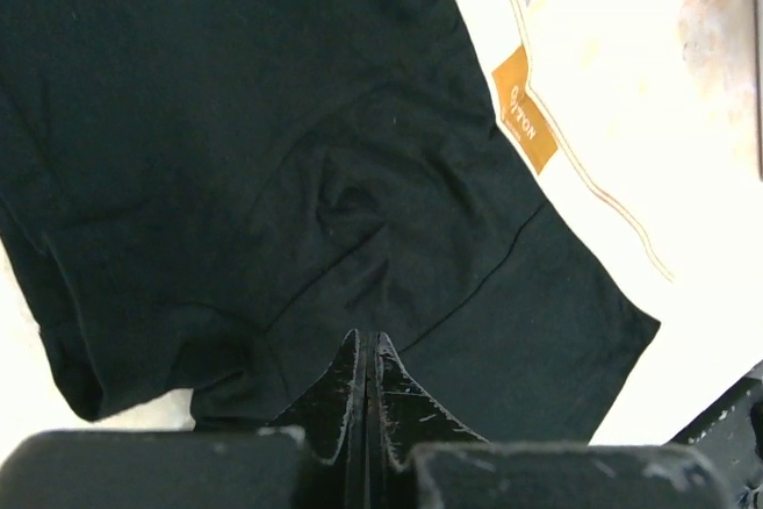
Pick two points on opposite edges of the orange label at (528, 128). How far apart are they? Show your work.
Actual size ≈ 5.5 cm
Edges: (505, 61), (542, 169)
Size in pixels = √((542 - 505)² + (169 - 61)²) = 114 px
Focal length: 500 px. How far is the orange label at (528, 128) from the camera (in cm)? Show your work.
Depth = focal length × actual size / size in pixels = 500 × 5.5 / 114 = 24.1 cm
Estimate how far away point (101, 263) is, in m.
0.159
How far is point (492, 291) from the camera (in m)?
0.233
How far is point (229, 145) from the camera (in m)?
0.174
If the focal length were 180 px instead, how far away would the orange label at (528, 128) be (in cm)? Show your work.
Depth = focal length × actual size / size in pixels = 180 × 5.5 / 114 = 8.7 cm
